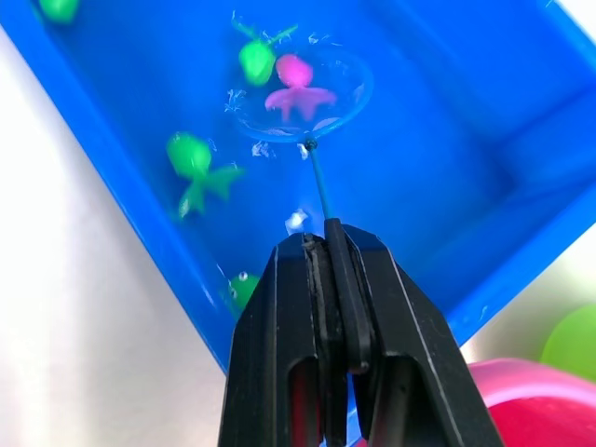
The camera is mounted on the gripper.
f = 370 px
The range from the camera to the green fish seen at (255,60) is 6.9in.
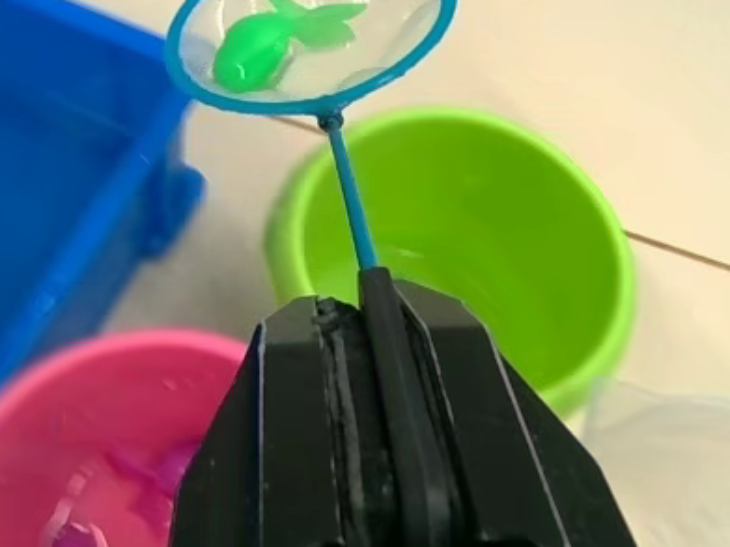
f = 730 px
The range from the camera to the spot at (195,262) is 11.5in.
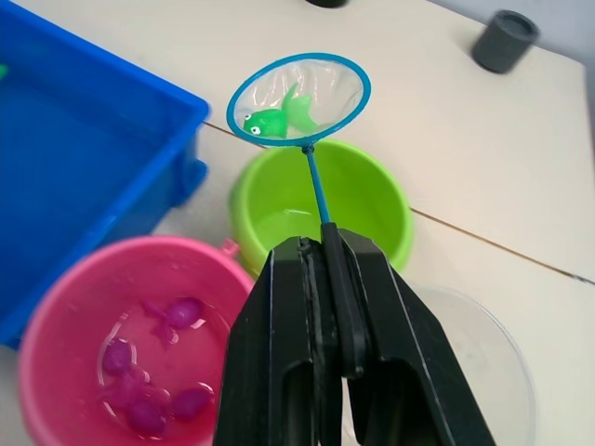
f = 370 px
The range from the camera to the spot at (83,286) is 6.9in.
